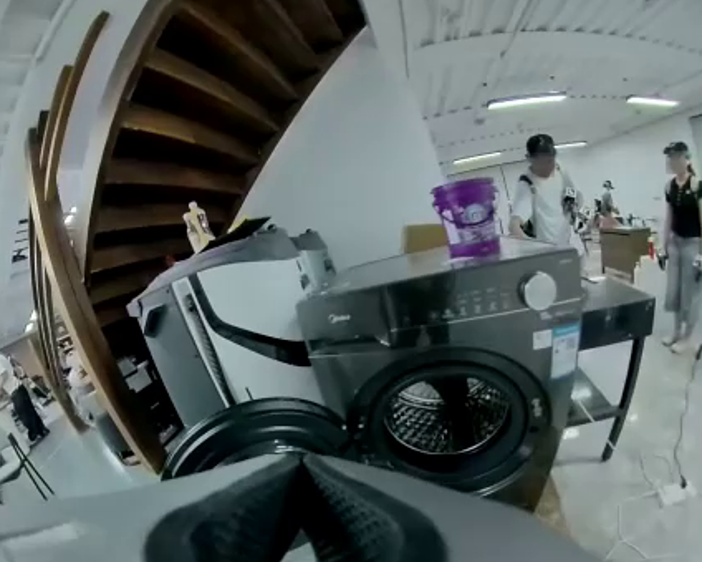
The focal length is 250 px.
Query: The tall grey-and-white appliance at (211, 332) — depth in metres? Tell me briefly.
Result: Around 0.716 metres.
Query: What is the depth value of the purple tub at (467, 218) in metres? Answer in a sentence.
Result: Its depth is about 0.605 metres.
Query: How much distance separates the camera from the washing machine at (467, 357) in metres? Tell me briefly.
Result: Somewhere near 0.460 metres.
Query: From where the camera sits, does the spot at (398, 383) lie nearer than the spot at (108, 226)? Yes or no?
Result: Yes
Query: what's the real distance the washing machine at (467, 357) to the tall grey-and-white appliance at (211, 332)
[metres] Tell me briefly.
Result: Around 0.728 metres, point to point.
